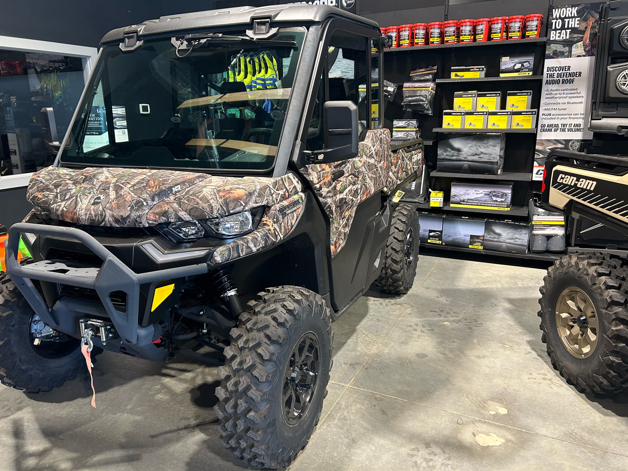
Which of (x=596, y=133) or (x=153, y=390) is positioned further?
(x=596, y=133)

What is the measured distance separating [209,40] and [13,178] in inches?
134

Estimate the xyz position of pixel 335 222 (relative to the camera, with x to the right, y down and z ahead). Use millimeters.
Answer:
(117, -70, 2641)

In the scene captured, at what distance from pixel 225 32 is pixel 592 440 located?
2.82m

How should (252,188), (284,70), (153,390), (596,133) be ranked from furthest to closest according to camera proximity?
(596,133), (153,390), (284,70), (252,188)

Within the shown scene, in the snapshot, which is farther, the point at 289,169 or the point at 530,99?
the point at 530,99

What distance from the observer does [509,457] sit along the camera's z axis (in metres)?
2.32

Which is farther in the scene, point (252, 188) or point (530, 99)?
point (530, 99)

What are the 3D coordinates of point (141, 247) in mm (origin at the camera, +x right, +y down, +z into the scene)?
(-668, 45, 1843)

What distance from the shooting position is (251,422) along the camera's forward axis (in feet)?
6.52

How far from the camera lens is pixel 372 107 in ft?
10.7

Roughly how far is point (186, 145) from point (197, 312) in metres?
0.84

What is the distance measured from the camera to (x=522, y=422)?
8.53 ft

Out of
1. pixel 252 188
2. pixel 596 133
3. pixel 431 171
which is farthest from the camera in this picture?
pixel 431 171

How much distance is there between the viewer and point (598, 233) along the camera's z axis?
4.39m

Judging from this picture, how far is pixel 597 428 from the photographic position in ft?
8.34

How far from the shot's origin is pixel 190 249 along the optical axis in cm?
192

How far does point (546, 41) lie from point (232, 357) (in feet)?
15.0

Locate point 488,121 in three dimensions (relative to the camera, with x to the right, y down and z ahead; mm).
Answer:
(1888, -1227, 5152)

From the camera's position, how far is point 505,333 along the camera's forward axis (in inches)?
144

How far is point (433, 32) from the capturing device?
17.5 ft

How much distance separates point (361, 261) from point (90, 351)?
1.71 metres

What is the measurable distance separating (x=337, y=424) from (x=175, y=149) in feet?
5.54
